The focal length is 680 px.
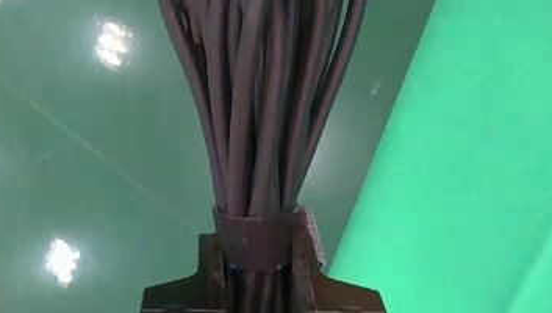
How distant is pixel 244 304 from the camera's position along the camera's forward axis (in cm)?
15.3

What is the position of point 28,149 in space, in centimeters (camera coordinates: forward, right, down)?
(68.4, -25.3, -0.7)

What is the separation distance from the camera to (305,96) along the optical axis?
0.149 m

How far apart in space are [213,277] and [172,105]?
1.340ft

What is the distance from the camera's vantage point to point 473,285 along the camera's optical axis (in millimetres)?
392

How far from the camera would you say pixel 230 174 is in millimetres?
149

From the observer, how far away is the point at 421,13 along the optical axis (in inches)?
16.12

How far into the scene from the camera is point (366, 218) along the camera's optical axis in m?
0.435

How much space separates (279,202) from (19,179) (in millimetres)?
611

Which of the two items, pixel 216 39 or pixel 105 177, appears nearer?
pixel 216 39

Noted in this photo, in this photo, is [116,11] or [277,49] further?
[116,11]

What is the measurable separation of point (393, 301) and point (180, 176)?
0.204 meters

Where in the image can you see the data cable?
(258, 66)

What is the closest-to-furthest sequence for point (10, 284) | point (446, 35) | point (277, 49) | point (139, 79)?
point (277, 49) → point (446, 35) → point (139, 79) → point (10, 284)

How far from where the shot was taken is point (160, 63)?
54.8 centimetres

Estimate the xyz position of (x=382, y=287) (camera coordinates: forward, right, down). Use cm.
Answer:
(42.8, 6.6, 8.3)

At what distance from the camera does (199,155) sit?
52.6cm

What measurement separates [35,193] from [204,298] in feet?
1.934
